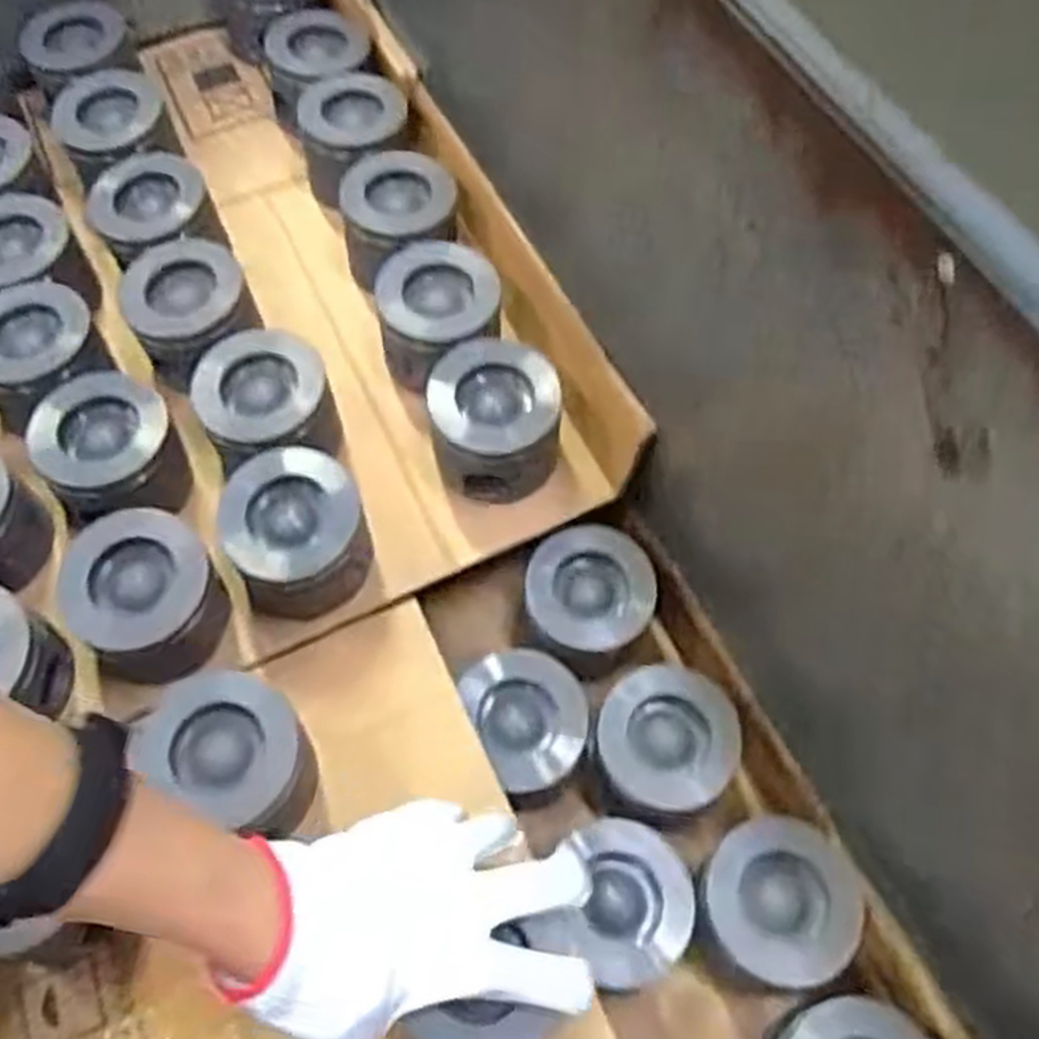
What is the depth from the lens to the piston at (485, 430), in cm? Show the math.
Opposite edges: (493, 337), (493, 504)
Actual size across the line of sight ≈ 11.6 cm
Apparent size = 504 − 337 = 167 px
Focal length ≈ 1000 px
Distance = focal length × actual size / apparent size = 1000 × 11.6 / 167 = 69.5 cm
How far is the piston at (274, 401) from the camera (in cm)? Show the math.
Opposite edges: (189, 400), (335, 400)
Actual size across the line of sight ≈ 10.2 cm
Apparent size = 335 − 189 = 146 px
Distance = focal length × actual size / apparent size = 1000 × 10.2 / 146 = 69.9 cm
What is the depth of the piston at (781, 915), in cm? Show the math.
Opposite edges: (781, 815), (782, 994)
Actual size across the line of sight ≈ 11.0 cm
Apparent size = √((782 − 781)² + (994 − 815)²) = 179 px
Distance = focal length × actual size / apparent size = 1000 × 11.0 / 179 = 61.5 cm
